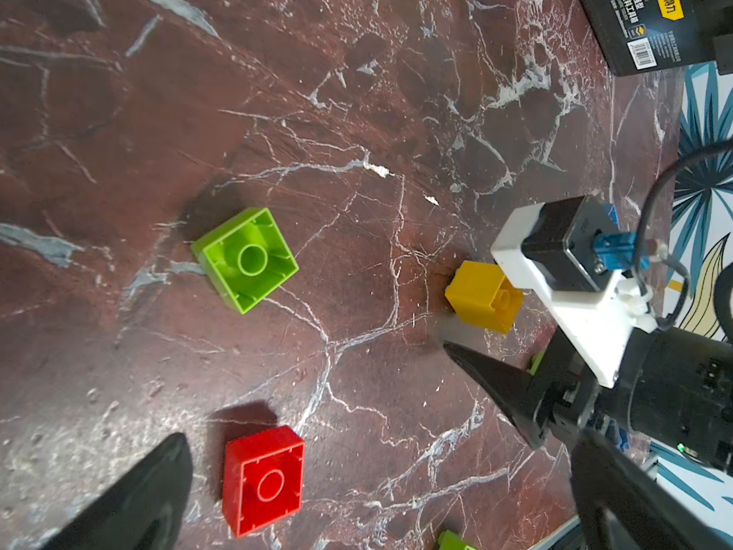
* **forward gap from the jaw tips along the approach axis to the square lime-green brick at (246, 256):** 87 mm
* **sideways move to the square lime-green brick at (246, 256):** left 61 mm
